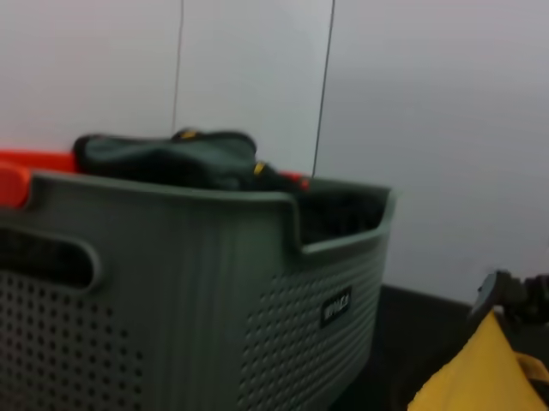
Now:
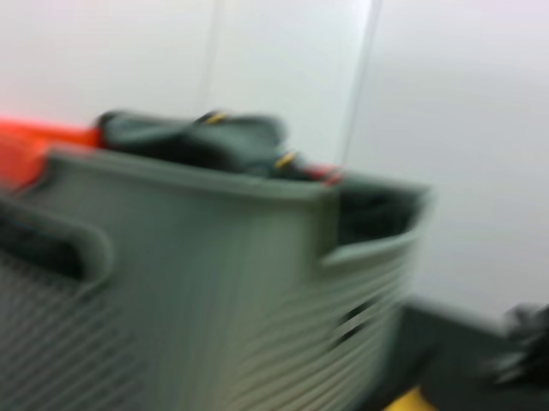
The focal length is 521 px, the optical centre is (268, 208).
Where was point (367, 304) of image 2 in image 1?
[344, 292]
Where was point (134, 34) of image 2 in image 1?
[104, 61]
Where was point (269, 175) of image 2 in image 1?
[240, 186]
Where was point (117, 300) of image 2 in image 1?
[112, 305]
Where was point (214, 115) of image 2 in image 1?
[185, 132]
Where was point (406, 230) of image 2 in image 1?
[374, 226]
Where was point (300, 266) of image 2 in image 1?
[277, 262]
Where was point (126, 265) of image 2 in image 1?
[118, 271]
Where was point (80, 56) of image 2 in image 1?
[55, 85]
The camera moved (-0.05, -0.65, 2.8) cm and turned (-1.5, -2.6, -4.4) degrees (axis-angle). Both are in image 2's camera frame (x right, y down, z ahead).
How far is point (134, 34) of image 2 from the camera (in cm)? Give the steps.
In image 1: (104, 61)
Lens distortion: small
With the camera's turn undone = (104, 61) rotated by (1.5, 2.6, 4.4) degrees = (141, 37)
Disparity in x = 141 - 134 = 7 px, too small to triangulate
Estimated depth: about 45.7 cm
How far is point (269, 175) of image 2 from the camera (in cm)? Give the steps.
In image 1: (240, 186)
Lens distortion: small
With the camera's turn undone = (240, 186) rotated by (1.5, 2.6, 4.4) degrees = (266, 171)
Disparity in y = 171 - 175 = -4 px, too small to triangulate
Estimated depth: about 47.8 cm
